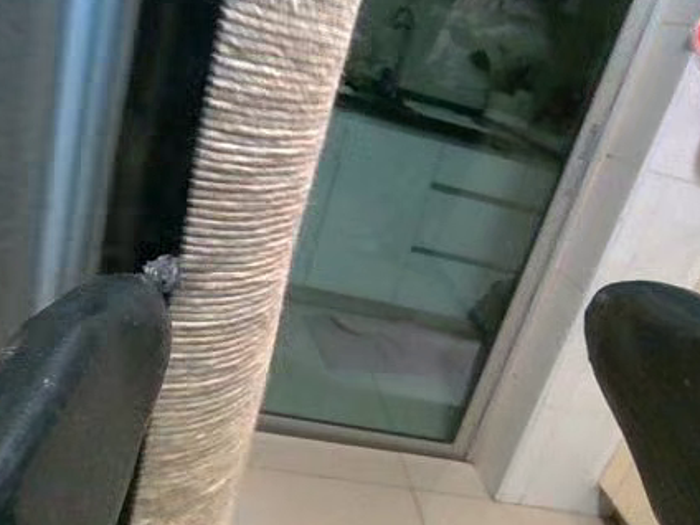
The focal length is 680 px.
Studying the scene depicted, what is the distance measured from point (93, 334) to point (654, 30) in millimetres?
1181

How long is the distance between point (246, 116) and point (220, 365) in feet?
0.152

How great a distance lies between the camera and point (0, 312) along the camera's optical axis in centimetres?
10.8

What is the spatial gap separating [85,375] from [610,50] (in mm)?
1204

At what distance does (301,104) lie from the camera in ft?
0.321

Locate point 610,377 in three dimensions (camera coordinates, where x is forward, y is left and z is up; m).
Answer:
(0.095, -0.036, -0.016)

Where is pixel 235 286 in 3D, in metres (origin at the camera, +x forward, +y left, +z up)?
(0.114, 0.020, -0.004)

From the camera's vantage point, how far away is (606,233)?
3.767ft

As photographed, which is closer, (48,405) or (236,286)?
(48,405)

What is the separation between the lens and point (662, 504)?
0.082 meters

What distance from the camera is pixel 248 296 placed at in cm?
11.7

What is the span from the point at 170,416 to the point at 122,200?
0.043 metres

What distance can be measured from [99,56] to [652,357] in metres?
0.085

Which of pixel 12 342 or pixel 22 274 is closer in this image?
pixel 12 342

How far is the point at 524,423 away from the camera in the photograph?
134.7 centimetres

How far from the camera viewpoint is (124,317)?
0.260 feet

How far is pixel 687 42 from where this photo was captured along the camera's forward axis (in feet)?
3.353

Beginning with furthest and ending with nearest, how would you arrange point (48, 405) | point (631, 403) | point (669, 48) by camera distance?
point (669, 48), point (631, 403), point (48, 405)

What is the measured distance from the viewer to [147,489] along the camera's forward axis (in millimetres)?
120

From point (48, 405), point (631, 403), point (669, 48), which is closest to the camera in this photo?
point (48, 405)

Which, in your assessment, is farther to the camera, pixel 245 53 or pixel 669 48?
pixel 669 48

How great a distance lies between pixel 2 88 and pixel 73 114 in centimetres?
1.1

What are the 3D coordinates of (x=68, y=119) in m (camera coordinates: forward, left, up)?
(0.097, 0.042, 0.021)
